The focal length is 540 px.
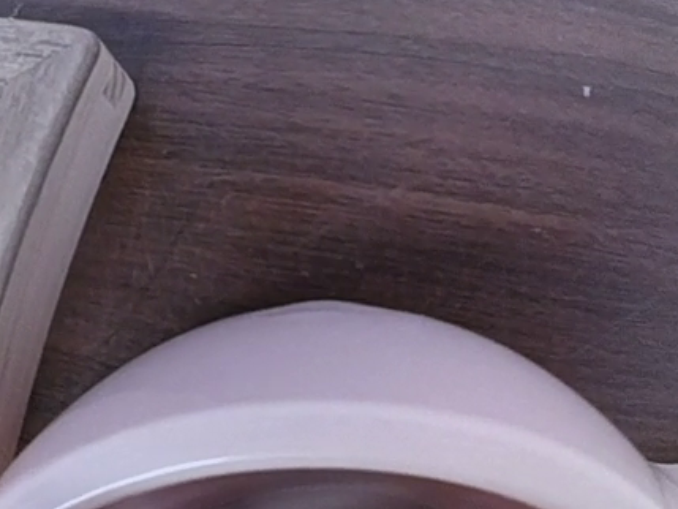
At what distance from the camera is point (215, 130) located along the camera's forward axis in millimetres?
118

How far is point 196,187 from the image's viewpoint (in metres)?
0.12

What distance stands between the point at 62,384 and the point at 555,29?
0.15 metres

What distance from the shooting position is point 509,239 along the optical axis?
0.11 meters

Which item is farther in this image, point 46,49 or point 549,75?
point 549,75

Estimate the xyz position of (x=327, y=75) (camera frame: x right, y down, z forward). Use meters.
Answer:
(-0.002, -0.042, 0.120)

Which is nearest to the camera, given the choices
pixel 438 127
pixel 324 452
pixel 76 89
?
pixel 324 452

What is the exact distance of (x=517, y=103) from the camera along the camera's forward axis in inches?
4.67

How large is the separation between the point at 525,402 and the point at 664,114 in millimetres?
101

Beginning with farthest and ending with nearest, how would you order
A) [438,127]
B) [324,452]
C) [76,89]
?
[438,127] → [76,89] → [324,452]

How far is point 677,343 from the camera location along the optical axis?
0.11 m

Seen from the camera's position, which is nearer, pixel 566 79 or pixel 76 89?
pixel 76 89

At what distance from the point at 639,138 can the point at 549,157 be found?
0.088 feet

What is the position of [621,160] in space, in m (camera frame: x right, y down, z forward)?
(0.068, -0.023, 0.116)

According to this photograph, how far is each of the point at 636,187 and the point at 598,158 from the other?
0.038 ft

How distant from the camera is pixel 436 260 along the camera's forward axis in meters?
0.11

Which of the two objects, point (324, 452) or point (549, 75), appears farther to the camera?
point (549, 75)

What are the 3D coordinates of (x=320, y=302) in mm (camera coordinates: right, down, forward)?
(-4, 10, 110)

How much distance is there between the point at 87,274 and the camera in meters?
0.11

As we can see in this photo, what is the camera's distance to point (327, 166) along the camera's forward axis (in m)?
0.12

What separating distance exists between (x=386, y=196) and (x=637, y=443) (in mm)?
80

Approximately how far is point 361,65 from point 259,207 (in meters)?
0.04

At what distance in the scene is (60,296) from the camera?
0.11m
